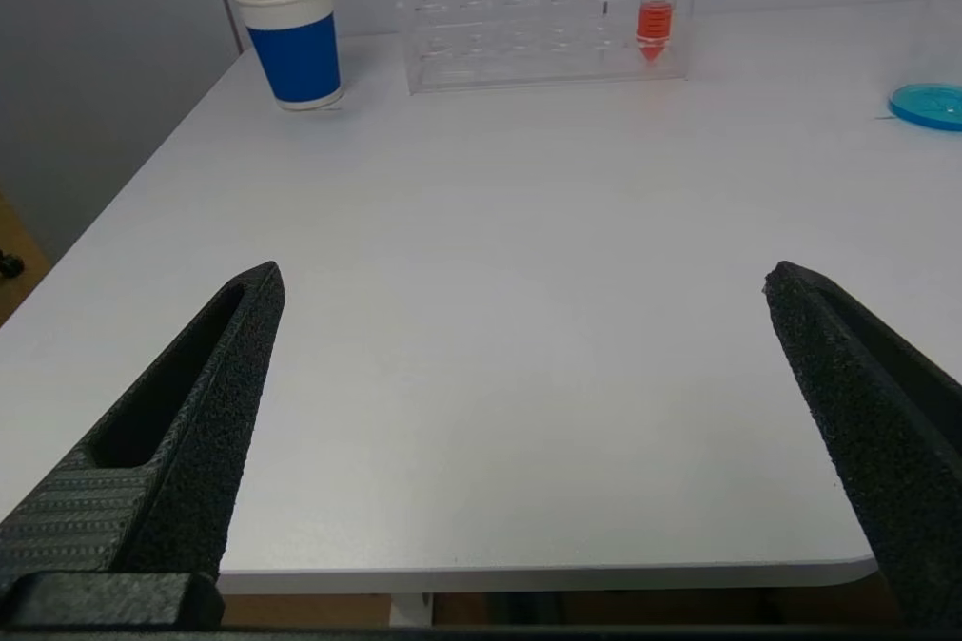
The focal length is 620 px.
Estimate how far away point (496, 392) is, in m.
0.27
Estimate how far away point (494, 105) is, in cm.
50.5
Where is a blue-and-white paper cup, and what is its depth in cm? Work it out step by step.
Pixel: (285, 14)
Endpoints: (256, 49), (335, 35)
Size in the image = sqrt((335 - 256)^2 + (49 - 35)^2) = 80 px
Actual size ≈ 6.4 cm
Depth = focal length * actual size / size in the image = 620 * 6.4 / 80 = 49.6 cm
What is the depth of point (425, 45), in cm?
52.4
